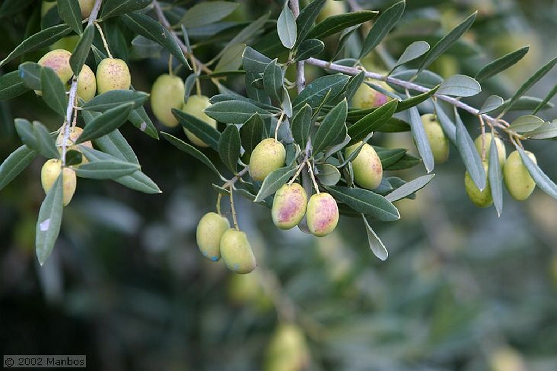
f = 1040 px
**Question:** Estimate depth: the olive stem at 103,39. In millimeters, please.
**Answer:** 463

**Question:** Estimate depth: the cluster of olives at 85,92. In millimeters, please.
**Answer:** 450

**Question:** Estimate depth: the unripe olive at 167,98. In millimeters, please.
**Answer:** 522

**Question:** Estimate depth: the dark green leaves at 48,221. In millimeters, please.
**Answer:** 420

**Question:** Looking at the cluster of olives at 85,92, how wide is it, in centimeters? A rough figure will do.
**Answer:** 4

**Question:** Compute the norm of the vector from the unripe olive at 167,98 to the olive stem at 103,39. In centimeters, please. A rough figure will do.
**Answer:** 7

